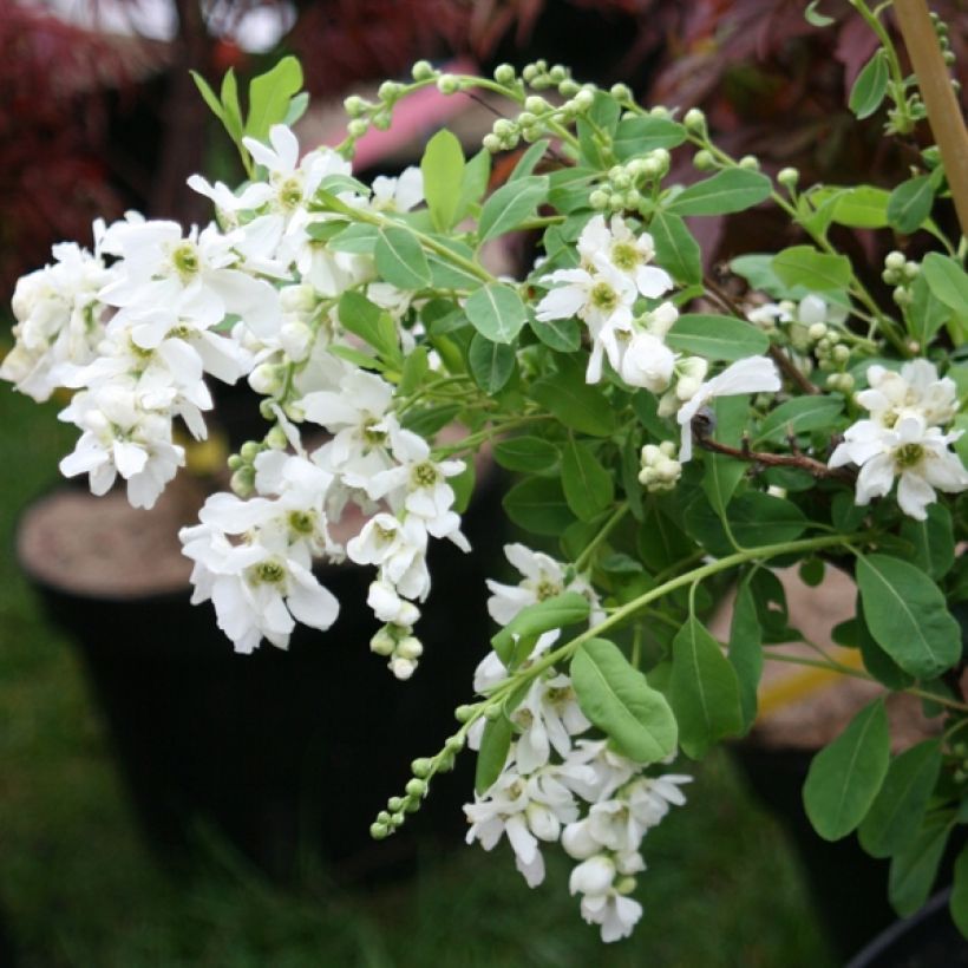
Quick check: width of the light green young leaf at pixel [848, 773]? Measure in centimeters. Format: JSON
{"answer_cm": 2.2}
Quick check: width of the flower cluster at pixel [563, 771]? Measure in centimeters. Format: JSON
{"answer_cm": 6.4}
Quick check: width of the brown stem at pixel [773, 458]? Measure in centimeters. Format: JSON
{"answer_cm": 0.4}
Give me a length estimate for the green leaf at pixel [746, 652]. Measure in centimeters. Format: JSON
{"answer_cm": 4.2}
Which is the bigger of the two objects in reality, the flower cluster at pixel [563, 771] or the light green young leaf at pixel [848, 773]? Format: JSON
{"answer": "flower cluster"}
What is the distance between the camera and the green leaf at pixel [746, 652]? Measure in centimeters. Format: JSON
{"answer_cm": 62.2}
Distance from camera: which is greater, the black plant pot at pixel [286, 714] or the light green young leaf at pixel [848, 773]? Format: JSON
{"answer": "black plant pot"}
